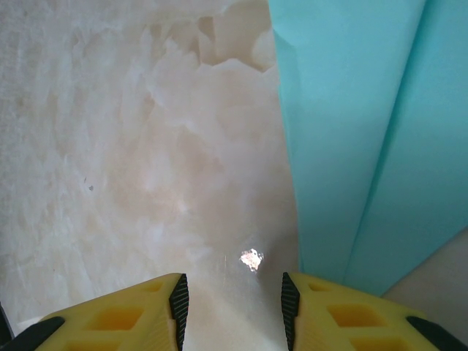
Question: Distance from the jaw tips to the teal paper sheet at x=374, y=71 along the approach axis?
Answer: That'd be 0.019 metres.

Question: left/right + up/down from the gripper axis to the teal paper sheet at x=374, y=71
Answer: The gripper should go 0.040 metres to the right and 0.064 metres up.

